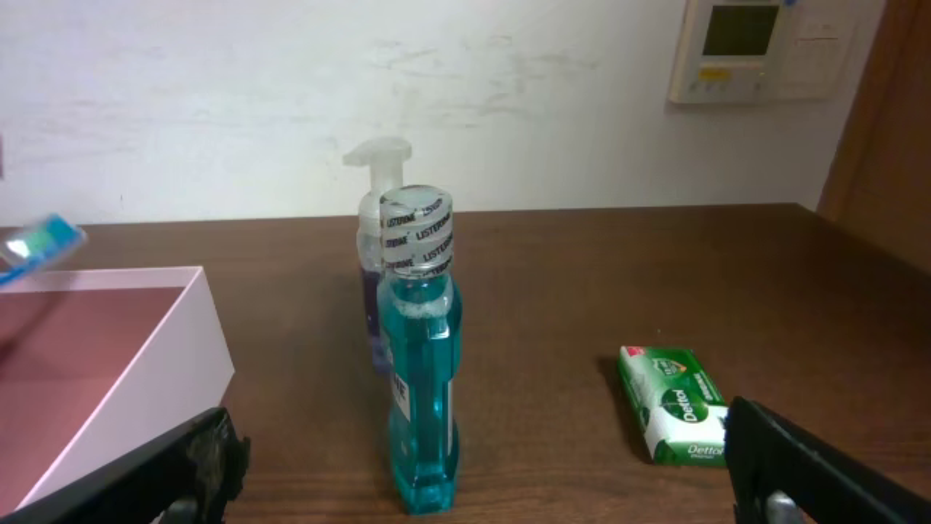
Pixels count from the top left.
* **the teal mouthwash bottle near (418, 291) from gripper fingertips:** 4.4 in
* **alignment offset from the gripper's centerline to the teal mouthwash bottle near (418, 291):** left by 0.8 in; down by 1.0 in
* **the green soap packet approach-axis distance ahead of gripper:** 6.3 in
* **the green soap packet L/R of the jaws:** right
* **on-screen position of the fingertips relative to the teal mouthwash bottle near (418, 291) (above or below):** below
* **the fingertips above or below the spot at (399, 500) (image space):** above
